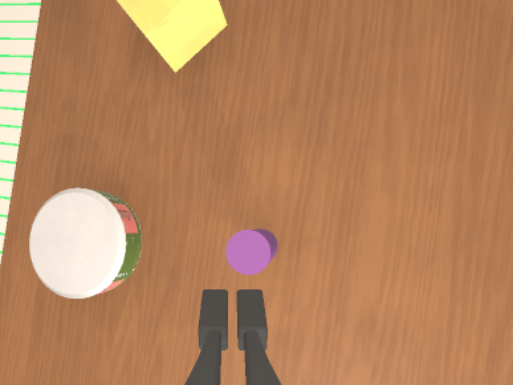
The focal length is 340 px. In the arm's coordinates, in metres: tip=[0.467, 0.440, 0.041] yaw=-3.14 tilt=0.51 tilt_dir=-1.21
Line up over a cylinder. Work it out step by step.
Cylinder: pixel (251, 251)
Spot straight below the gripper: (256, 272)
Gap right in the picture ≈ -0.003 m
Gap up in the picture ≈ 0.011 m
Picture right, in the arm's axes = (cos(yaw), sin(yaw)) = (cos(-3.14), sin(-3.14)) = (-1.000, -0.002)
Picture up, in the arm's axes = (-sin(yaw), cos(yaw)) = (0.002, -1.000)
Move = gap right · picture right + gap up · picture up = -0.003 · (-1.000, -0.002) + 0.011 · (0.002, -1.000) = (0.003, -0.011) m
New position = tip + move = (0.467, 0.440) + (0.003, -0.011) = (0.470, 0.429) m
Length of the move = √(0.003² + (-0.011)²) = 0.011 m
Lined up before moving (within 0.02 m)? 0.011 < 0.02, so yes
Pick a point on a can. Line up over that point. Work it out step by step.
Can: pixel (84, 242)
Spot straight below the gripper: (256, 272)
Gap right in the picture ≈ -0.134 m
Gap up in the picture ≈ 0.014 m
Picture right, in the arm's axes = (cos(yaw), sin(yaw)) = (cos(-3.14), sin(-3.14)) = (-1.000, -0.002)
Picture up, in the arm's axes = (-sin(yaw), cos(yaw)) = (0.002, -1.000)
Move = gap right · picture right + gap up · picture up = -0.134 · (-1.000, -0.002) + 0.014 · (0.002, -1.000) = (0.134, -0.014) m
New position = tip + move = (0.467, 0.440) + (0.134, -0.014) = (0.601, 0.426) m
Length of the move = √(0.134² + (-0.014)²) = 0.135 m
Lined up before moving (within 0.02 m)? 0.135 ≥ 0.02, so no
